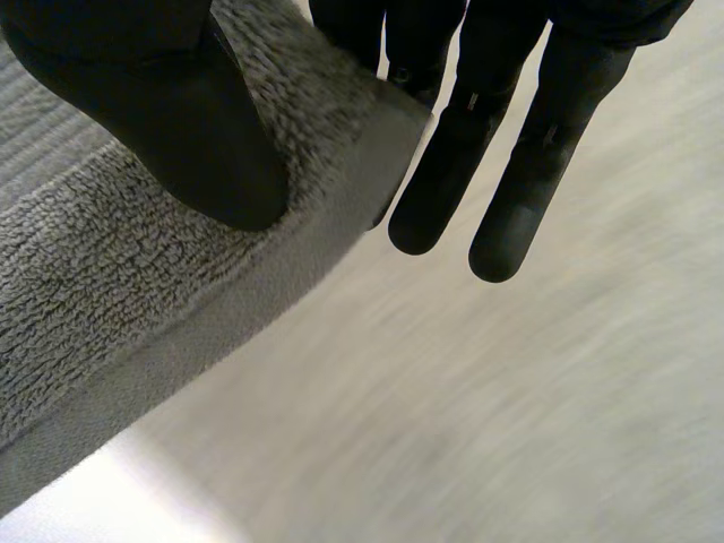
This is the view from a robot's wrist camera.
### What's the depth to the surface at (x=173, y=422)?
Roughly 53.1 centimeters.

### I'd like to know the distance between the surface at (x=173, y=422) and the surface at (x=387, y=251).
Estimated: 33.0 centimeters.

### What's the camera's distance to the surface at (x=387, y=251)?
It's roughly 45.9 centimeters from the lens.

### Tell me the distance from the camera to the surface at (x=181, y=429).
53.1 centimeters, roughly.

